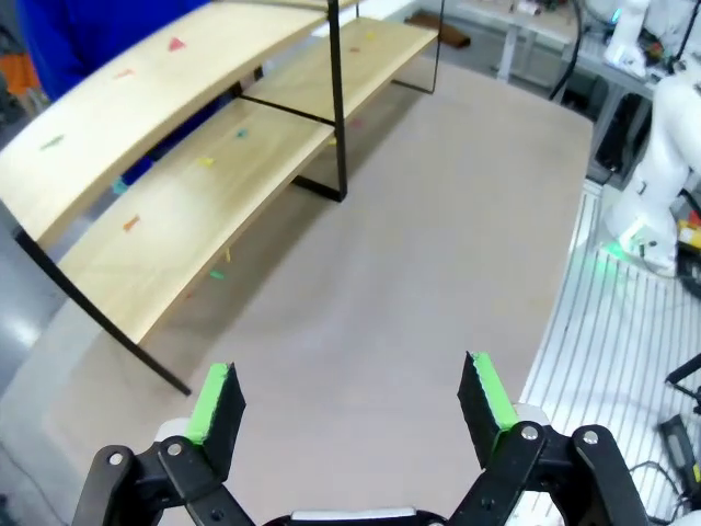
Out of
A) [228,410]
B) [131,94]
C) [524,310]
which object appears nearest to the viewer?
[228,410]

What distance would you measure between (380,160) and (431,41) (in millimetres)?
284

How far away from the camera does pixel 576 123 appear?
82.9cm

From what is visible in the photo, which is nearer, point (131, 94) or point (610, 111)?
point (131, 94)

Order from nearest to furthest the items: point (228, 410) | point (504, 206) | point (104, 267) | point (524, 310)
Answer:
point (228, 410) → point (104, 267) → point (524, 310) → point (504, 206)

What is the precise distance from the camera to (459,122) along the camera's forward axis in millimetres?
811

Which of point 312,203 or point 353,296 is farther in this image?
point 312,203

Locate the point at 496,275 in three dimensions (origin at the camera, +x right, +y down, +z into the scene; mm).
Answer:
(231, 11, 599)

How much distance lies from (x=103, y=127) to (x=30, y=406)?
1678 mm

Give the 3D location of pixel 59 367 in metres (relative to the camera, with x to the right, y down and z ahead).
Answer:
(-1.262, 0.429, 1.361)

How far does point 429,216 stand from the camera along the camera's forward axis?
0.67 metres

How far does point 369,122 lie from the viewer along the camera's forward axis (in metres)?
0.81

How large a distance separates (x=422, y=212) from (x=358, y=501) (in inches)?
18.37

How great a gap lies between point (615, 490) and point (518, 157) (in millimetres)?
793

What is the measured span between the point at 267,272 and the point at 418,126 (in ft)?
1.49

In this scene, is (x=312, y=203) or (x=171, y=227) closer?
(x=171, y=227)

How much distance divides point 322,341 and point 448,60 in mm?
2519

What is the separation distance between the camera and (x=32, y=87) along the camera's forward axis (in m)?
2.01

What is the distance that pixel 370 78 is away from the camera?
2.063 ft

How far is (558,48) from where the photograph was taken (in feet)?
8.17

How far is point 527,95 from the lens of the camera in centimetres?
87.9

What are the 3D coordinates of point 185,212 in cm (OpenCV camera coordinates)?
(-20.9, -7.2, 47.3)

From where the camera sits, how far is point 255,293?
1.942 feet
